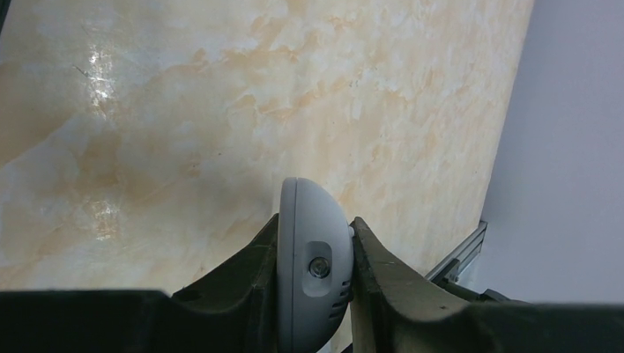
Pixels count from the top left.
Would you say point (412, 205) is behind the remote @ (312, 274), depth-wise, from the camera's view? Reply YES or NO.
YES
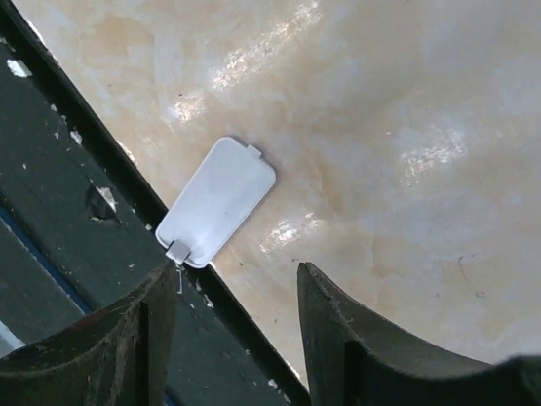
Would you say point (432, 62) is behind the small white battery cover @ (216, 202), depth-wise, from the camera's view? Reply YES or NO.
NO
